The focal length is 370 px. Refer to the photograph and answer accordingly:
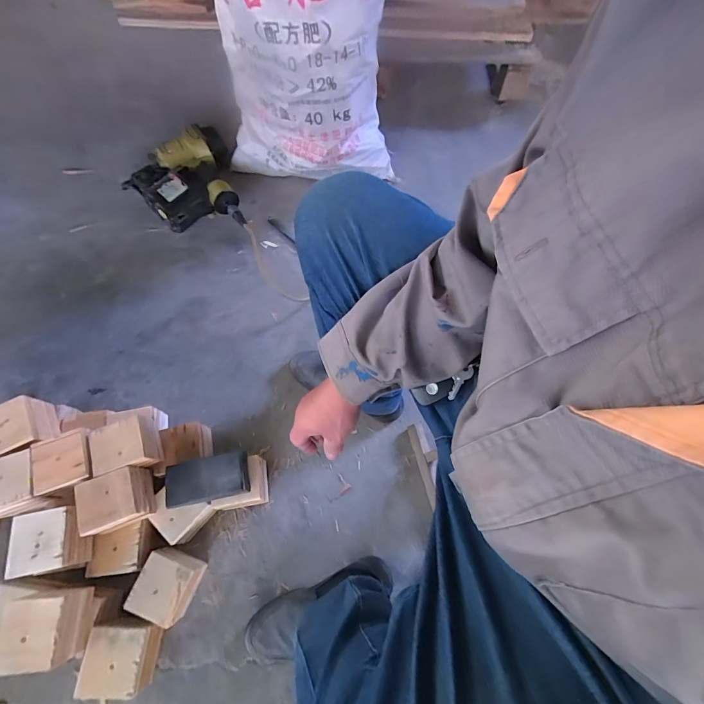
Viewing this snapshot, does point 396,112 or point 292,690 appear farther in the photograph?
point 396,112

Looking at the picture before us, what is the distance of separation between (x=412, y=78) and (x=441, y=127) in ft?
0.814

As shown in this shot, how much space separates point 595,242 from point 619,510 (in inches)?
5.89

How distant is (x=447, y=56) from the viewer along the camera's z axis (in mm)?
1098

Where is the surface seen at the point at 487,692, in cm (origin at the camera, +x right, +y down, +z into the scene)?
(10.7, 26.9, 29.0)

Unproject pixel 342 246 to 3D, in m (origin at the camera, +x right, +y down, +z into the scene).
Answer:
(-0.012, -0.135, 0.467)

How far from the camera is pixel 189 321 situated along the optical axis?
92.3cm

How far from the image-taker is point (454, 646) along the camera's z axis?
30.8 centimetres

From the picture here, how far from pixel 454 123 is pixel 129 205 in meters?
1.172

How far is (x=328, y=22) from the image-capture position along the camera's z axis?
68.5cm

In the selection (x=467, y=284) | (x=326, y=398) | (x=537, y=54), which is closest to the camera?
(x=467, y=284)

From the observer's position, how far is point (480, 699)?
0.941ft

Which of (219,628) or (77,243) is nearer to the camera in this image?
(219,628)

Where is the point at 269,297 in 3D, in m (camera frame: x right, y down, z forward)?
(-0.215, -0.141, 0.955)

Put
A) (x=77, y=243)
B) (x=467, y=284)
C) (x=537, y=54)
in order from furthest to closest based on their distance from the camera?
(x=537, y=54)
(x=77, y=243)
(x=467, y=284)

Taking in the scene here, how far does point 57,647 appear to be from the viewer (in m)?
0.556

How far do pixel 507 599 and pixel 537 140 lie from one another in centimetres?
38.3

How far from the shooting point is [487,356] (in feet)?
0.849

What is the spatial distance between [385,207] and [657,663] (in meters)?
0.456

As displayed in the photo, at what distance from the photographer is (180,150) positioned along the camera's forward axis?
0.989 m

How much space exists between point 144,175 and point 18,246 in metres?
0.373

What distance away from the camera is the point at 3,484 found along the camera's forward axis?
2.068ft

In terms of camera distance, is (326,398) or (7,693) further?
(7,693)
